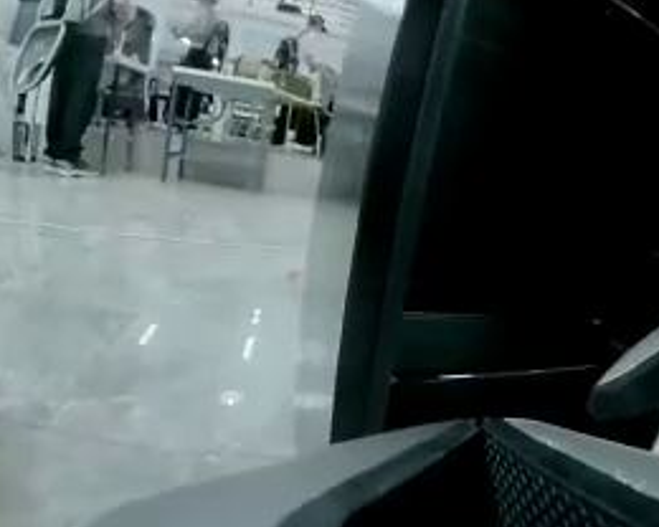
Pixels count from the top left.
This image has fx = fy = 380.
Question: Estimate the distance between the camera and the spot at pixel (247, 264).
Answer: Roughly 137.9 centimetres

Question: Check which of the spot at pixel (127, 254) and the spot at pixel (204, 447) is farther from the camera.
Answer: The spot at pixel (127, 254)

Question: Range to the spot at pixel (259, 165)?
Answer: Roughly 316.9 centimetres

